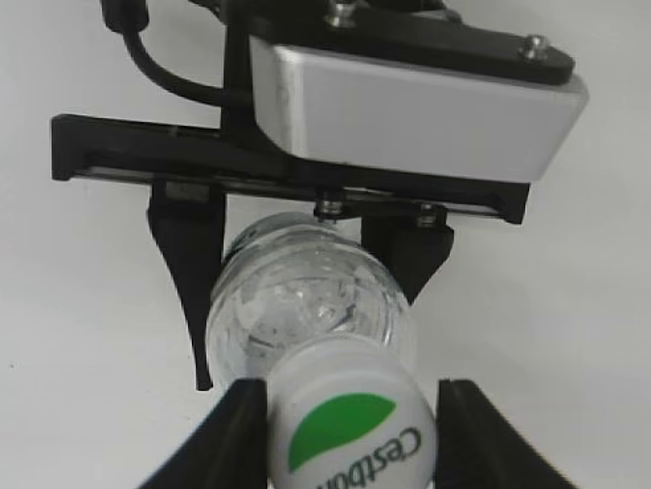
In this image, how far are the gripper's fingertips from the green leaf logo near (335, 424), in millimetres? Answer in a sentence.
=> From the fingertips, the distance to the green leaf logo near (335, 424) comes to 14mm.
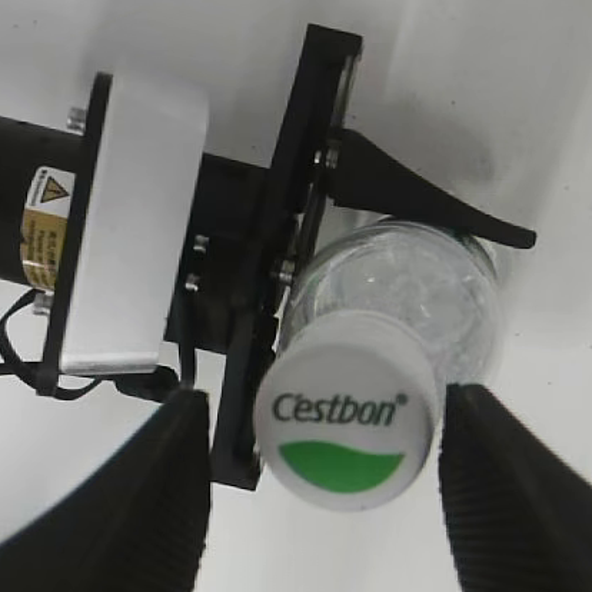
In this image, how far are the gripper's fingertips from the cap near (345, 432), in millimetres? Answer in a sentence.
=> From the fingertips, the distance to the cap near (345, 432) comes to 7mm.
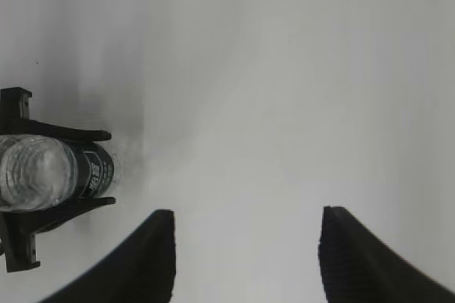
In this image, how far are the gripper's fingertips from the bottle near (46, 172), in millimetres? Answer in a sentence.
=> From the fingertips, the distance to the bottle near (46, 172) comes to 196mm.
